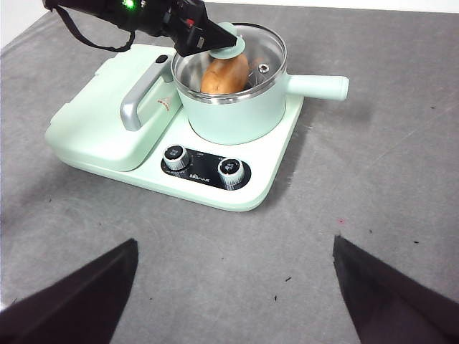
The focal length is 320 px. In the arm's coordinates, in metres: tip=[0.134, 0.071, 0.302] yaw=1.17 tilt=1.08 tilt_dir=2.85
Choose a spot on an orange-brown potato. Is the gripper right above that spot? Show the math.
Orange-brown potato: pixel (224, 75)
Going straight down, the gripper lands: below the picture
Error right in the picture ≈ -0.043 m
Error up in the picture ≈ 0.319 m
Picture right, in the arm's axes = (cos(yaw), sin(yaw)) = (cos(1.17), sin(1.17)) = (0.390, 0.921)
Picture up, in the arm's axes = (-sin(yaw), cos(yaw)) = (-0.921, 0.390)
Move = error right × picture right + error up × picture up = -0.043 × (0.390, 0.921) + 0.319 × (-0.921, 0.390) = (-0.311, 0.085) m
Goal = tip + move = (0.134, 0.071) + (-0.311, 0.085) = (-0.177, 0.156) m
Distance to move = √((-0.311)² + 0.085²) = 0.322 m
Lined up (within 0.02 m)? 0.322 ≥ 0.02, so no
